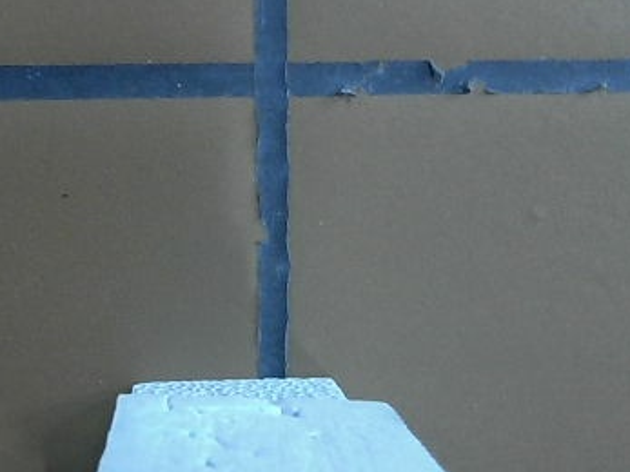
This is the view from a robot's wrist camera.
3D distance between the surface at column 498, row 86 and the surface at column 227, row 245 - 9.3 cm
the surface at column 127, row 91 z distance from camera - 23.6 cm
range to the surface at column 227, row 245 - 24.7 cm
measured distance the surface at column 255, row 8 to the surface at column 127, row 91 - 4.4 cm
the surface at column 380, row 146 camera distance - 25.2 cm
